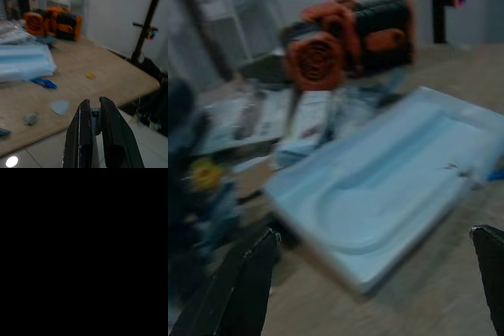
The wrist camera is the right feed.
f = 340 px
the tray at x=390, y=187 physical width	101 mm
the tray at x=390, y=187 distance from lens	256 mm
